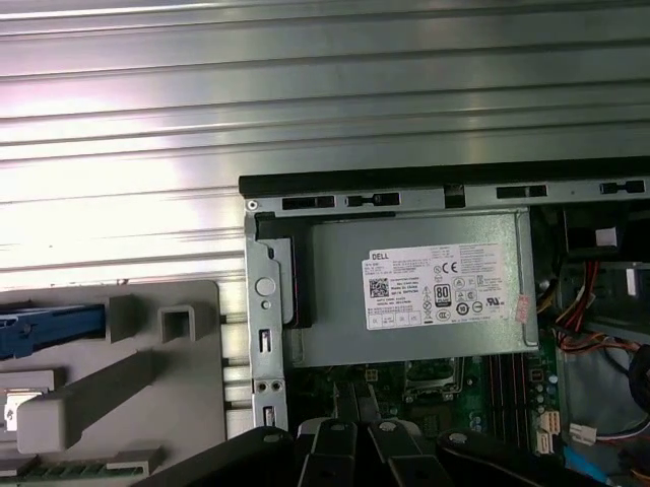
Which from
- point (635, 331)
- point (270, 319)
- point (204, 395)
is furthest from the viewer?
point (204, 395)

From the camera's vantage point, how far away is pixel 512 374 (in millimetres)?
350

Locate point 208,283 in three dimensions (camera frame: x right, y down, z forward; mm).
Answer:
(-107, 32, 369)

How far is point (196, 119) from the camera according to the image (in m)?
0.379

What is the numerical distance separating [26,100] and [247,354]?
0.318 meters

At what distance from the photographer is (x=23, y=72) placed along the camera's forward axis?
0.378 meters

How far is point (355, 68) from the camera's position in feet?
1.257

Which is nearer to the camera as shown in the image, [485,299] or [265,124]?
[485,299]

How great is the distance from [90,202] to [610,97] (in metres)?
0.510

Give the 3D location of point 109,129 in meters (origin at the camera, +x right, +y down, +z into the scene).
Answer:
(-0.204, -0.113, 0.377)

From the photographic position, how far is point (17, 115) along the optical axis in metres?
0.376

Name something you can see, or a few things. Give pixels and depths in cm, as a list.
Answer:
- blue-railed disk (51, 323): 26.6 cm
- pale grey holder (153, 407): 36.2 cm

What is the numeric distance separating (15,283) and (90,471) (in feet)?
0.603

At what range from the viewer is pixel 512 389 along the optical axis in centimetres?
34.9

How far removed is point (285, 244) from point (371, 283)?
5.1cm

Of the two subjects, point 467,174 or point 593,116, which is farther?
point 593,116

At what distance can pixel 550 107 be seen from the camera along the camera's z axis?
15.19 inches

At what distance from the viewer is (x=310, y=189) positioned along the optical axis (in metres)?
0.207
